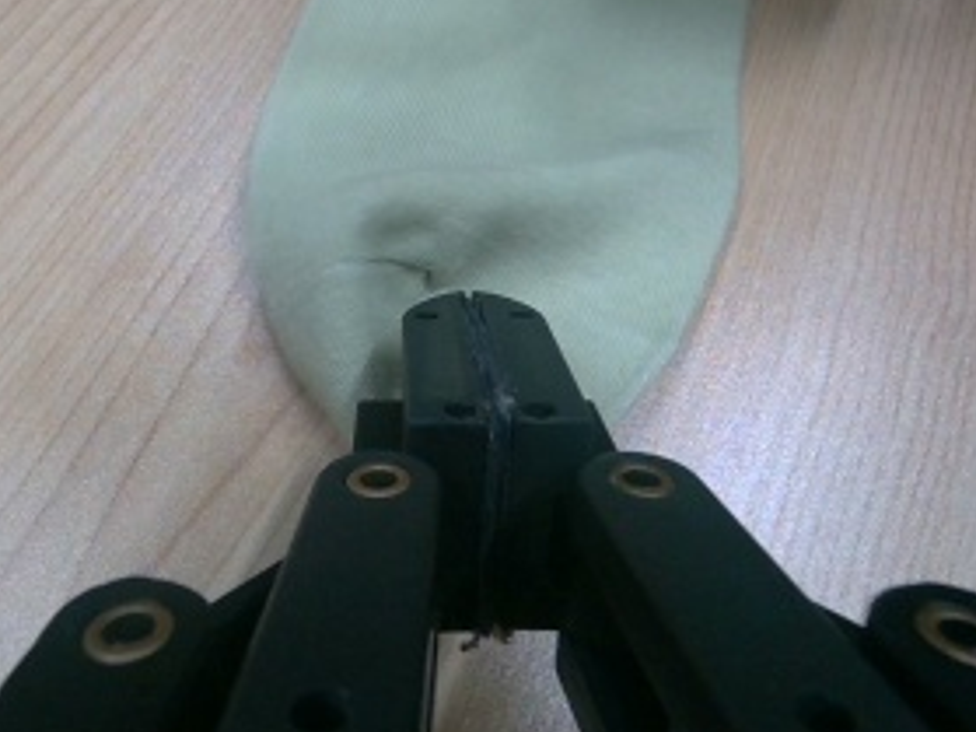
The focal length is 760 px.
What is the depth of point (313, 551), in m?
0.061
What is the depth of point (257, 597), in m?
0.065
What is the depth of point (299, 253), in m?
0.108
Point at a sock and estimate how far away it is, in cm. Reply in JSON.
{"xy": [501, 145], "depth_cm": 12.1}
